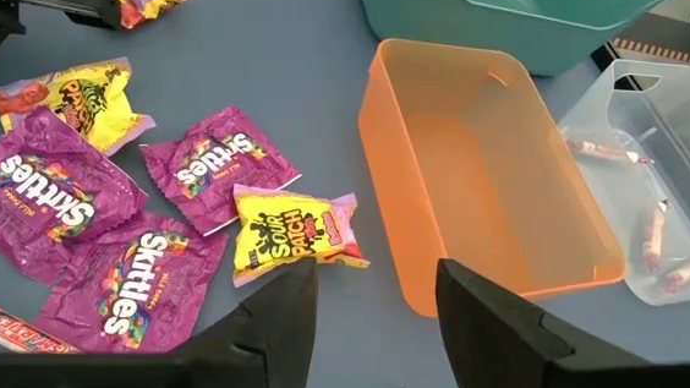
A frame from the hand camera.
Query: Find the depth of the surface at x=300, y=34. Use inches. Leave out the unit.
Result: 14
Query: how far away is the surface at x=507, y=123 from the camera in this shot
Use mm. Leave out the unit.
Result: 316
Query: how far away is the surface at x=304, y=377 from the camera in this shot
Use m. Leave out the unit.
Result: 0.09
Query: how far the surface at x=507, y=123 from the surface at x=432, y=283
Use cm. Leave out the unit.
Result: 17
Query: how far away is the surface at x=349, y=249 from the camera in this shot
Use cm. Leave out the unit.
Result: 23
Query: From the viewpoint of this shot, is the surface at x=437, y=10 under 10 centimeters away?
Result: no
